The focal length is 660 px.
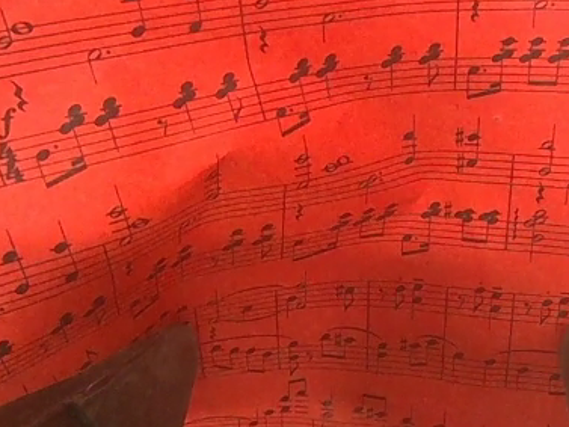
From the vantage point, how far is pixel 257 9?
127 millimetres

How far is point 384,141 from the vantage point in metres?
0.137

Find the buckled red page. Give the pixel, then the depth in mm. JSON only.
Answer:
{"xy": [350, 83], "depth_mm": 133}

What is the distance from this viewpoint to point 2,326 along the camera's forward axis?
13.2cm

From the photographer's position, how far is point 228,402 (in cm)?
16.2

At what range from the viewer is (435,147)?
5.39 inches

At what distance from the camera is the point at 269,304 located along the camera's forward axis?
152 mm

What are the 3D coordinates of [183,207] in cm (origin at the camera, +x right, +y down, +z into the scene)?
(-2.0, -0.1, 13.7)

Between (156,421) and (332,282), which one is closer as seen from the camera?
(156,421)

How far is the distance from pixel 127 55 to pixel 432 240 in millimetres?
72

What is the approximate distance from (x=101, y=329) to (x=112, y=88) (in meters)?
0.050

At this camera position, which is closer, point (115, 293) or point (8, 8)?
point (8, 8)

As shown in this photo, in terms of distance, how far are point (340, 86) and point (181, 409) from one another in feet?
0.248

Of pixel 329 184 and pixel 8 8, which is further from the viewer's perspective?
pixel 329 184

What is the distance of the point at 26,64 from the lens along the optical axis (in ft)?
0.397

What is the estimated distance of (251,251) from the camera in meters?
0.145

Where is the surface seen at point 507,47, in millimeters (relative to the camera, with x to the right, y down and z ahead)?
(45, -34, 129)

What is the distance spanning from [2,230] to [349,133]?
0.067 meters
